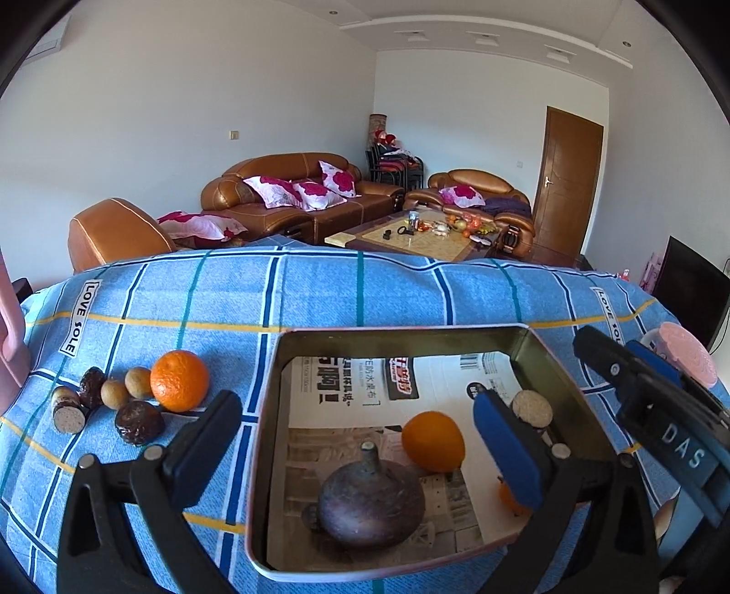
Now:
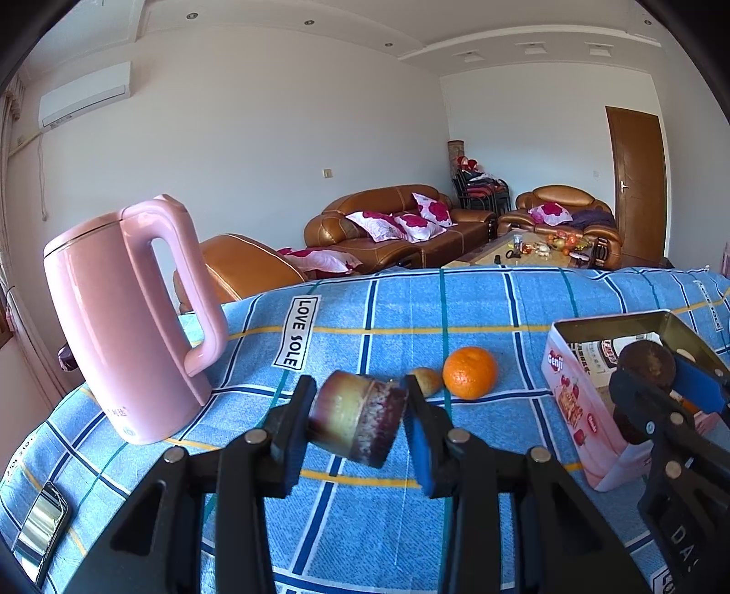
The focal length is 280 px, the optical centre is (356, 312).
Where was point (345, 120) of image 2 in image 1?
[264, 82]
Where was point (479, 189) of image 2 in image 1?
[391, 164]
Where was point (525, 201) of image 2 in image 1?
[438, 181]
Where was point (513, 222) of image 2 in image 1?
[421, 200]
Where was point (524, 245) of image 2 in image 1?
[421, 223]
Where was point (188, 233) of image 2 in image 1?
out of view
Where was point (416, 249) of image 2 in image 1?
[308, 218]
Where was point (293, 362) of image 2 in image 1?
[72, 348]
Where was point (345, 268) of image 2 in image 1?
[221, 235]
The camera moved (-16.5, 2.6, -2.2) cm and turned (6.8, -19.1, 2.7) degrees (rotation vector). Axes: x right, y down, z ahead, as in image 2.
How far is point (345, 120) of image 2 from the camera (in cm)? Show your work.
In image 1: (264, 82)
Lens distortion: too large to triangulate
Depth ≈ 245.7 cm
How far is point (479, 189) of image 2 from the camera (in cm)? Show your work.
In image 1: (391, 164)
Lens distortion: too large to triangulate
Depth ≈ 326.5 cm
